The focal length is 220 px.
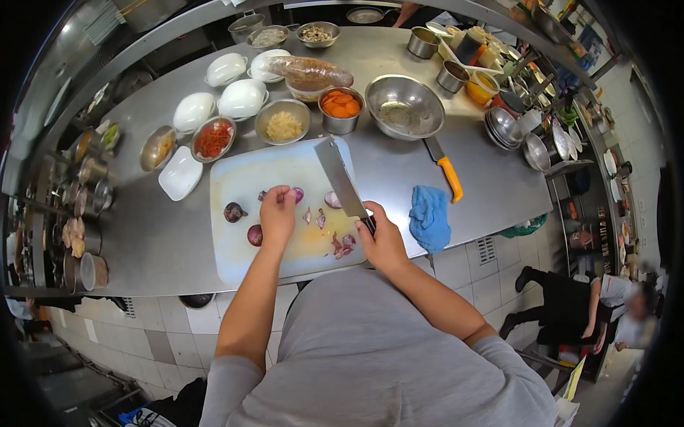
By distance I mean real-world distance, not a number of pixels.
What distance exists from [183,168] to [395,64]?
0.850m

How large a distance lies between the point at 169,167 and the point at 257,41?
584mm

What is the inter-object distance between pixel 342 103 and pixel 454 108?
47.3cm

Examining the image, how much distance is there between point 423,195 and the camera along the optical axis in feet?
1.906

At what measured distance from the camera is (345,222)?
0.533 metres

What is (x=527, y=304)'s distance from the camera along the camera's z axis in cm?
141.5

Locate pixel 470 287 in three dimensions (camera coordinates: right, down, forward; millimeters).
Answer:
(990, 565, 1434)

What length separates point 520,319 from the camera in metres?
1.379

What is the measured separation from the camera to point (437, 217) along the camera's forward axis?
551 millimetres

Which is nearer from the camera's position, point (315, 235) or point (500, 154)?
point (315, 235)

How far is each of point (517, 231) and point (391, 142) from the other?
100.0 centimetres

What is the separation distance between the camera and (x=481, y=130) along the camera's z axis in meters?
0.701

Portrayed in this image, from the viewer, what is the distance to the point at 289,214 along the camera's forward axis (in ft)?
1.431

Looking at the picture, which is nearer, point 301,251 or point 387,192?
point 301,251

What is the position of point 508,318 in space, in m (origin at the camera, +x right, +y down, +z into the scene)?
(1.500, 0.930, 1.408)

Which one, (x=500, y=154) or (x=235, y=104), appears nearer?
(x=235, y=104)

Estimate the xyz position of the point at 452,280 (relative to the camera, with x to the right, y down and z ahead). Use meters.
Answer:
(0.810, 0.491, 1.433)

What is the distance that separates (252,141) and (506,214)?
0.887m

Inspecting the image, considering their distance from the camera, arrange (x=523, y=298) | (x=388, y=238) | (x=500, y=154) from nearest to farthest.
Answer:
1. (x=388, y=238)
2. (x=500, y=154)
3. (x=523, y=298)

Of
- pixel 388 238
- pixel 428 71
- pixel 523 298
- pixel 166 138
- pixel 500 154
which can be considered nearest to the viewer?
pixel 388 238

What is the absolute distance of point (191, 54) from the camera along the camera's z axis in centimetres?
136.1

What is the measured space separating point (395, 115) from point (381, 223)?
1.315ft

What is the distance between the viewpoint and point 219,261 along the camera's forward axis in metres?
0.497
